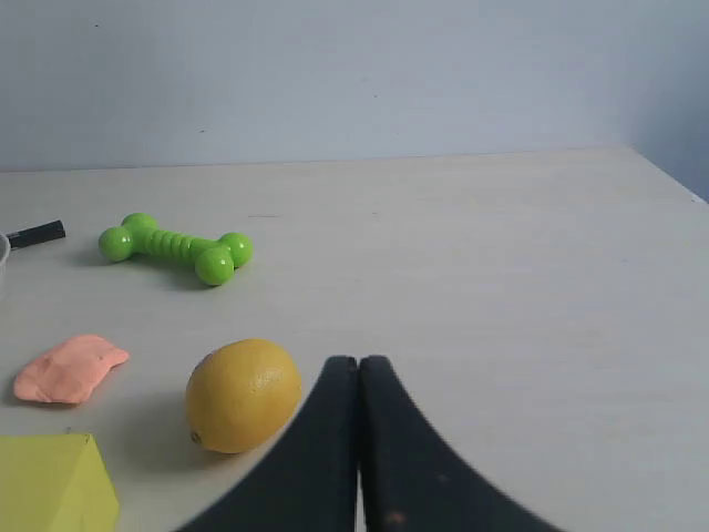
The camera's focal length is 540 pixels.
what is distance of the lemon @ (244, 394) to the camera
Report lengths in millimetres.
292 mm
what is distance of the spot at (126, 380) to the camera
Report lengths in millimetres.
368 mm
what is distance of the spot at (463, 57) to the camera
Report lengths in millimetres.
627 mm
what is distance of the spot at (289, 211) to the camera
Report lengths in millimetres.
575 mm
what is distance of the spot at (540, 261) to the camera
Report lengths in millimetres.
490 mm
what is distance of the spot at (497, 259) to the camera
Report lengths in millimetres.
492 mm
